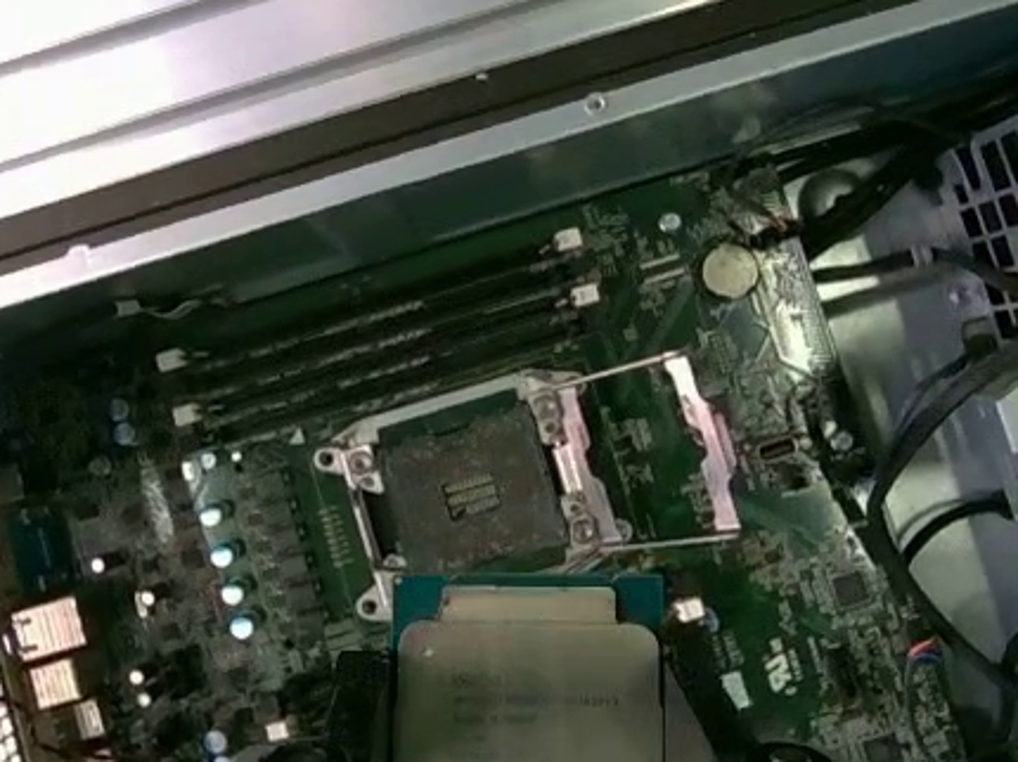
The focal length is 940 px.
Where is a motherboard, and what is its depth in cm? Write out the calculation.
Pixel: (595, 386)
Endpoints: (19, 659), (857, 468)
Apparent size = √((857 − 19)² + (659 − 468)²) = 859 px
Real size ≈ 29.8 cm
Distance = focal length × real size / apparent size = 940 × 29.8 / 859 = 32.6 cm
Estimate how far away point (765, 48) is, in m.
0.199
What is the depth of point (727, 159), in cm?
34.7
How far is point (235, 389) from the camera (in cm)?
34.4
